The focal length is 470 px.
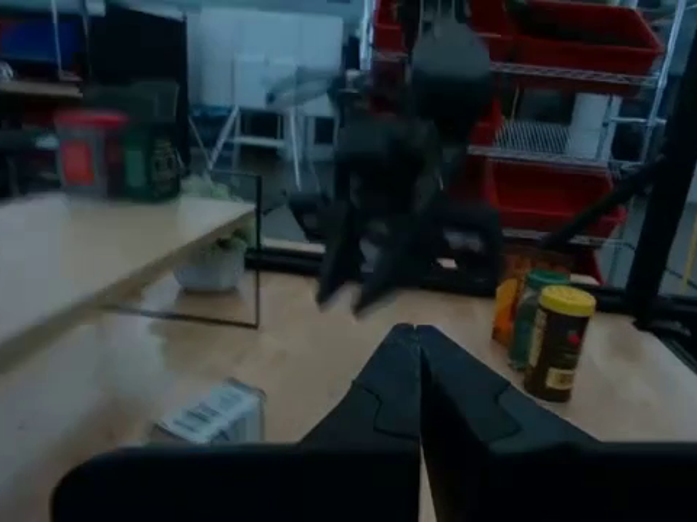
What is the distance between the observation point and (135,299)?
615mm

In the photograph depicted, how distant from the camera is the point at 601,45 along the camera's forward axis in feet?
5.325

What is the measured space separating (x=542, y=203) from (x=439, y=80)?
71.30 inches

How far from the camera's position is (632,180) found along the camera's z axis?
0.643 metres

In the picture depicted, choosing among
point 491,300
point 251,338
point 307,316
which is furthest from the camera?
point 491,300

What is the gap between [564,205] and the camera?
196.6cm

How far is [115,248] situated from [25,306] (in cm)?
10.4

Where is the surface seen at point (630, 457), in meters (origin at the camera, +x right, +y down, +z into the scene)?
(0.021, 0.015, 0.034)

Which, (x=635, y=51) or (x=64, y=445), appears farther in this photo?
(x=635, y=51)

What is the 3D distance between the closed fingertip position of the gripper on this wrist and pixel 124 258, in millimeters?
271

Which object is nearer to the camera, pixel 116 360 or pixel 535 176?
pixel 116 360

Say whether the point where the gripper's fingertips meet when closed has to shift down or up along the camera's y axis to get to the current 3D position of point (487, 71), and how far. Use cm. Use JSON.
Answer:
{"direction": "up", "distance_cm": 16.1}

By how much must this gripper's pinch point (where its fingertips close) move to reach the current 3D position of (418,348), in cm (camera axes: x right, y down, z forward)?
(-0.3, -0.3, -1.9)

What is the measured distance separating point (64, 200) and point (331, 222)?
274mm

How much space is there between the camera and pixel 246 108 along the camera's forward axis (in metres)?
4.321

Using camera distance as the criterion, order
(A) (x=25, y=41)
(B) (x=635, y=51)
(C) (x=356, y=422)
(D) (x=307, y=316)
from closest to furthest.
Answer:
(C) (x=356, y=422), (D) (x=307, y=316), (B) (x=635, y=51), (A) (x=25, y=41)

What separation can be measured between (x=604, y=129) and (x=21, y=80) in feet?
13.192

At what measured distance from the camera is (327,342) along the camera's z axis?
0.544 m

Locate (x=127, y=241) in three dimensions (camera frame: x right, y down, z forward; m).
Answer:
(-0.164, -0.014, 0.357)

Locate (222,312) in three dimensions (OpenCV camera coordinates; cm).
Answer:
(-15.6, 6.5, 59.7)

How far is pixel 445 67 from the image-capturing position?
34.4cm

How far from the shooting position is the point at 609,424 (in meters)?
0.423

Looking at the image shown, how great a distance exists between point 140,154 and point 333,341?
0.919 ft

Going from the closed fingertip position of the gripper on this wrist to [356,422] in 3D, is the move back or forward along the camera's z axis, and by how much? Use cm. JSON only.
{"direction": "back", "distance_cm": 4.6}

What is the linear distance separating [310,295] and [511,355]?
11.56 inches

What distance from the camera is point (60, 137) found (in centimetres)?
45.7

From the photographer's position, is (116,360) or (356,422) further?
(116,360)
